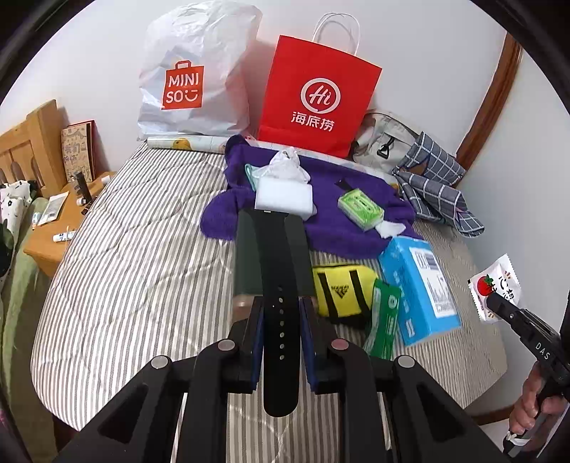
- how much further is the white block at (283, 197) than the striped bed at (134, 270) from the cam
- 2.7 inches
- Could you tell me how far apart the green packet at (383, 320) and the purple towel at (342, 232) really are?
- 5.3 inches
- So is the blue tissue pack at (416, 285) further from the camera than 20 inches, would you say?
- No
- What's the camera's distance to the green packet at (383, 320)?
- 9.7 inches
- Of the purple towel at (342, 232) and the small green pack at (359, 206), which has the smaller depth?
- The purple towel
